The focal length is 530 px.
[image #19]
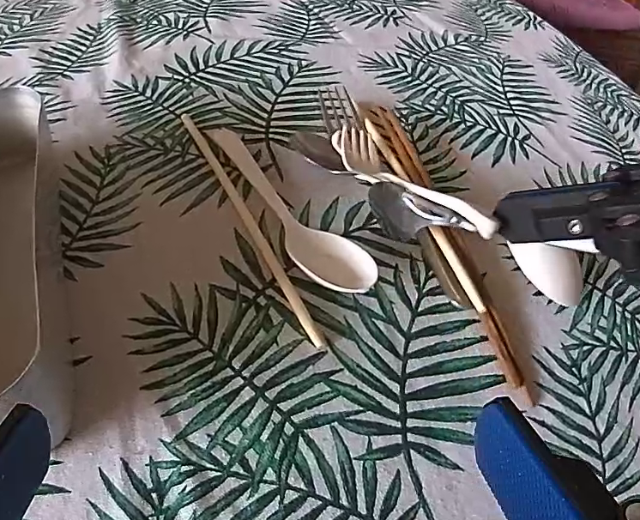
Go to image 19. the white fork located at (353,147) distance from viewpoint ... 32.3 centimetres.
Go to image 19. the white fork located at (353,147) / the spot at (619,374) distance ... 20.5 centimetres.
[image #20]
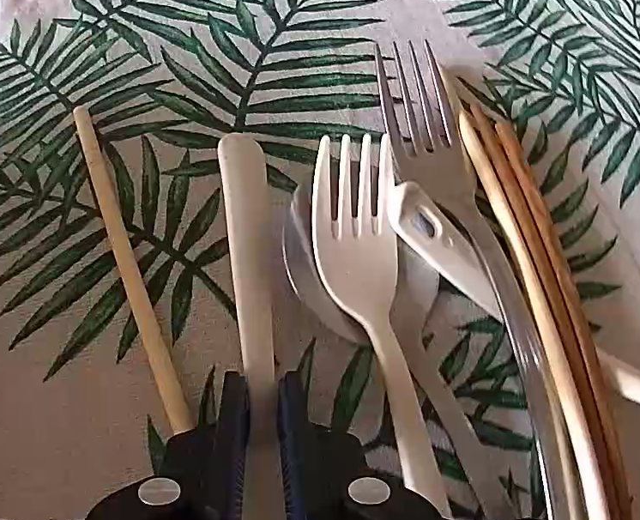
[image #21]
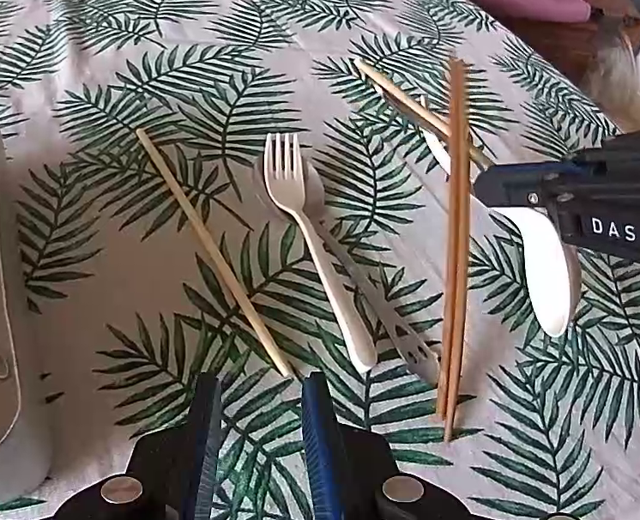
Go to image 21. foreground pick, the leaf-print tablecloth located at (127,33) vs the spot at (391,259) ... The spot at (391,259).
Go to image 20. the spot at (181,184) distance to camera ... 15.5 centimetres.
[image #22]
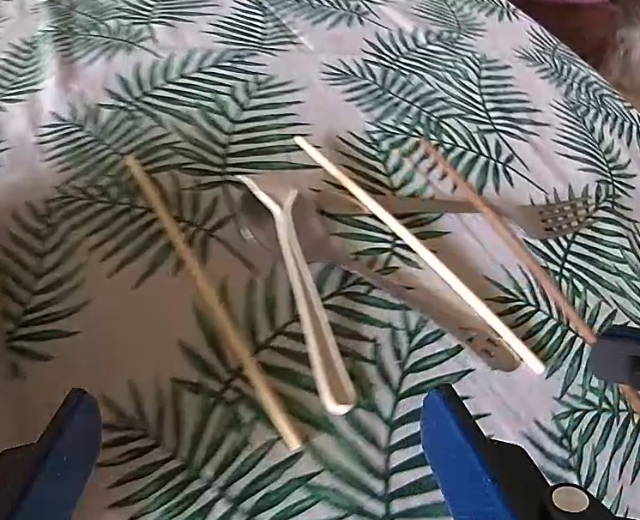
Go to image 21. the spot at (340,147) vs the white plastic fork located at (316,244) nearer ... The white plastic fork located at (316,244).
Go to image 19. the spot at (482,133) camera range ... 36.7 centimetres.
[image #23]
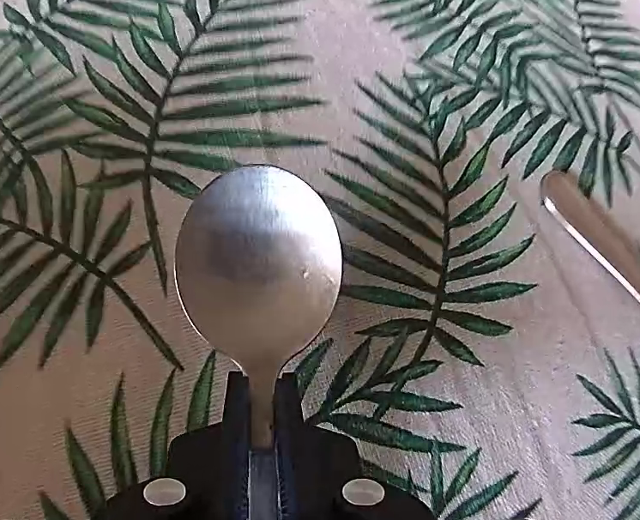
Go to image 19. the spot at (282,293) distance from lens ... 25.3 centimetres.
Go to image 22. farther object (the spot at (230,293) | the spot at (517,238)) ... The spot at (517,238).
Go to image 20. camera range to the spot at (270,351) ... 13.0 centimetres.
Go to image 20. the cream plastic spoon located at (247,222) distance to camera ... 14.3 centimetres.
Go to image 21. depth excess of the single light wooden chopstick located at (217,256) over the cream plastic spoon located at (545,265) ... 3.7 centimetres.
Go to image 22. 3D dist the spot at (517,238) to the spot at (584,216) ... 6.8 centimetres.
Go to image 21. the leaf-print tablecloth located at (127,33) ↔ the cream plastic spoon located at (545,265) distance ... 38.1 centimetres.
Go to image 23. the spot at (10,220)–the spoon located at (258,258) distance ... 8.4 centimetres.
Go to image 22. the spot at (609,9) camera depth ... 103.9 centimetres.
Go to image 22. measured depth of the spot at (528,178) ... 33.9 centimetres.
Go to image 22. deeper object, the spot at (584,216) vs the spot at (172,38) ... The spot at (172,38).
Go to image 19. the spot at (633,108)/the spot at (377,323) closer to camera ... The spot at (377,323).
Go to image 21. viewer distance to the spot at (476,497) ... 21.8 centimetres.
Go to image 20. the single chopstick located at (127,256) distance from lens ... 13.9 centimetres.
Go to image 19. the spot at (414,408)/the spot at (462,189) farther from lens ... The spot at (462,189).
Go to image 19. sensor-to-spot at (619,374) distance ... 24.2 centimetres.
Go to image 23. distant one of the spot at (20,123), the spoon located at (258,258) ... The spot at (20,123).
